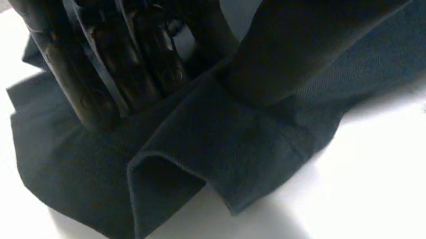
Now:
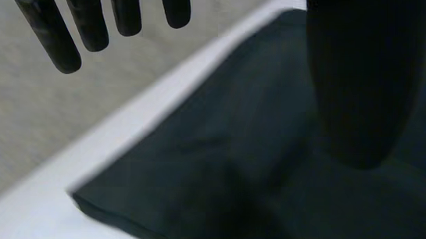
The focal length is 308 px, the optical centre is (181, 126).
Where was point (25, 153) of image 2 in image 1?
out of view
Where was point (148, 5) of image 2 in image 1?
out of view
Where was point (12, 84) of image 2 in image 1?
out of view
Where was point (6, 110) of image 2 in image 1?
out of view
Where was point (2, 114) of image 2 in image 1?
out of view
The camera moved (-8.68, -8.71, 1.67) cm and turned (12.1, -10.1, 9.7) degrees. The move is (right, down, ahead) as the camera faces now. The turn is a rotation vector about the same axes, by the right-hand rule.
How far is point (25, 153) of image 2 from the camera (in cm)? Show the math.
In image 1: out of view, so can't triangulate
Depth ≈ 62.2 cm
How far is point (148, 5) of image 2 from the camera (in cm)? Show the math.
In image 1: out of view, so can't triangulate
Depth ≈ 64.3 cm
